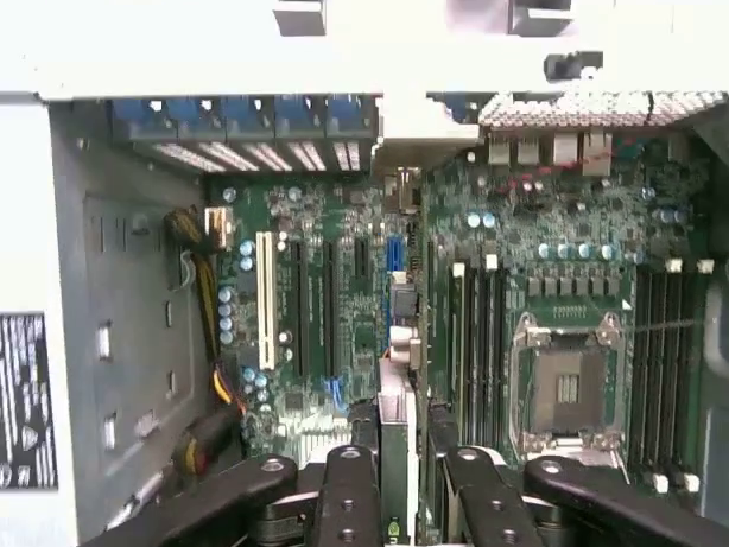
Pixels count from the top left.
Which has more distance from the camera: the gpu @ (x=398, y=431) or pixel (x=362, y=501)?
The gpu @ (x=398, y=431)

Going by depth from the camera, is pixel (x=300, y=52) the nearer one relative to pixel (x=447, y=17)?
Yep

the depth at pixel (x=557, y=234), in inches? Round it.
12 inches

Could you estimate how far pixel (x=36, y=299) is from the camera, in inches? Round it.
6 inches

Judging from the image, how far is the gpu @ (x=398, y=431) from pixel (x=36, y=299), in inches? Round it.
5 inches

